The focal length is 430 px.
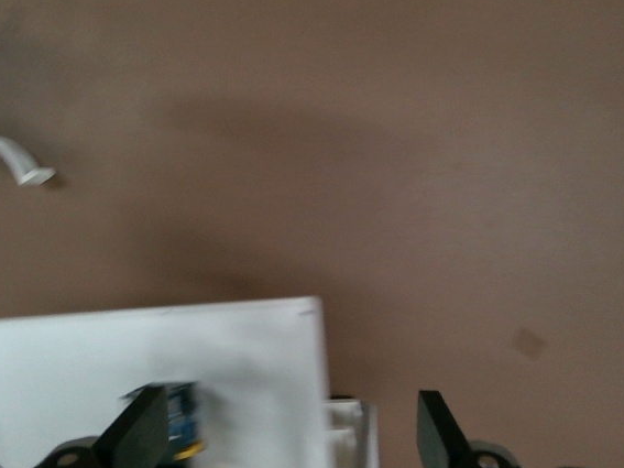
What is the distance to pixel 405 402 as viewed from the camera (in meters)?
0.45

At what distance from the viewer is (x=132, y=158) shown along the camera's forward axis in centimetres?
50.0

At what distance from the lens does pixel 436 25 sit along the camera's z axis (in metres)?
0.44

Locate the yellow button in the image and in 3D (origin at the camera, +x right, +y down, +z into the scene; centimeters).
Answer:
[188,452], at (-6.6, 11.8, 22.8)

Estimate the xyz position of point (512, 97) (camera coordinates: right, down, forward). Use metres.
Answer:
(0.206, -0.140, 0.433)

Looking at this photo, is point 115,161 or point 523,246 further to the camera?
point 115,161

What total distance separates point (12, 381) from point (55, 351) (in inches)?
1.59

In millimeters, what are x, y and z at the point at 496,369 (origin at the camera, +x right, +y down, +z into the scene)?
(195, 143, 438)

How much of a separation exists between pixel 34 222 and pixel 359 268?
394 millimetres

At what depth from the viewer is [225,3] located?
0.48 m

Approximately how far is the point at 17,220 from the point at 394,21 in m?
0.50

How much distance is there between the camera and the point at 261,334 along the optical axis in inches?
10.03

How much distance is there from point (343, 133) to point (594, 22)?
0.27 meters

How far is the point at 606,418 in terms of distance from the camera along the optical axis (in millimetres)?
421

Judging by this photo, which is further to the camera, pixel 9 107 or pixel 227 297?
pixel 9 107

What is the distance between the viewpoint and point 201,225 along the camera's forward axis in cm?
48.7

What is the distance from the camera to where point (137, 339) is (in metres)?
0.27

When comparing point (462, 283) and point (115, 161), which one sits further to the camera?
point (115, 161)
